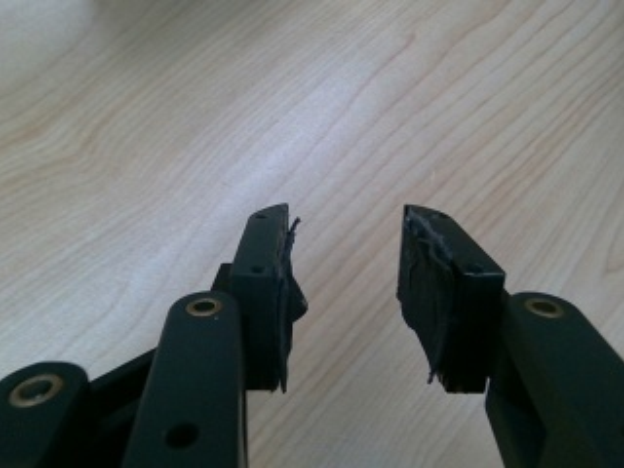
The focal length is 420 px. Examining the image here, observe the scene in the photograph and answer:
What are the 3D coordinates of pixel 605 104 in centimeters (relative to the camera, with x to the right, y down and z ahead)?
(13.8, -6.1, 20.0)

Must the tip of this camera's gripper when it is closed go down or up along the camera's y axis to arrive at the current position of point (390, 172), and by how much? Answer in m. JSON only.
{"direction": "up", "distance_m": 0.027}

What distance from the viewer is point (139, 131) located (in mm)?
156

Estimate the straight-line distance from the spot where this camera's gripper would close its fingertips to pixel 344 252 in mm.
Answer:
47

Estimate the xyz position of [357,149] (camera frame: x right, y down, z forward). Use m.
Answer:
(0.018, -0.034, 0.170)

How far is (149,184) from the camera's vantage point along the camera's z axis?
0.152 m

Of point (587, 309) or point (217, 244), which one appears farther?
point (587, 309)

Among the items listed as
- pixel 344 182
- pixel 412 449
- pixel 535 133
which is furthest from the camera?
pixel 535 133

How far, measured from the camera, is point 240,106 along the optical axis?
0.545 ft

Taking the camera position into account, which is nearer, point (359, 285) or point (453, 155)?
point (359, 285)

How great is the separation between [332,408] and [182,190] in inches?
3.67

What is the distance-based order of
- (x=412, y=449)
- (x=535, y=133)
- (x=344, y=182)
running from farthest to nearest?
1. (x=535, y=133)
2. (x=344, y=182)
3. (x=412, y=449)

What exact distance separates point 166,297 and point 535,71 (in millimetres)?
190

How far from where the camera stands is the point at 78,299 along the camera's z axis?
138 mm

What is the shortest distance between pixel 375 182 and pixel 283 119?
0.144 ft

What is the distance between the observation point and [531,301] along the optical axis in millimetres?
73

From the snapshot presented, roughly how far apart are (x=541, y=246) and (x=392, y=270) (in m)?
0.065

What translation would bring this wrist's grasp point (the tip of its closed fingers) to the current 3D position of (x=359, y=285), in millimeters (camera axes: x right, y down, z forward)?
(10, 17, 44)

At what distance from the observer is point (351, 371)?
0.148 m

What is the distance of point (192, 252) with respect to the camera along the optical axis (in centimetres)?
14.8

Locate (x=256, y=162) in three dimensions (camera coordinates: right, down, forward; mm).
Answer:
(-21, -27, 161)

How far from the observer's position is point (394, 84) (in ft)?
0.596

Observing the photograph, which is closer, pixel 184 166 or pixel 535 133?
pixel 184 166

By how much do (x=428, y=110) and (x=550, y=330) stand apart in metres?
0.134

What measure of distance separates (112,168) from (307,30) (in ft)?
0.326

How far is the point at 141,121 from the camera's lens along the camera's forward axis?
0.516ft

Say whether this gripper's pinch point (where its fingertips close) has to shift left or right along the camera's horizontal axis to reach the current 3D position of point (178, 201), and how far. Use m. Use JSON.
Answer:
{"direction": "left", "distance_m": 0.056}
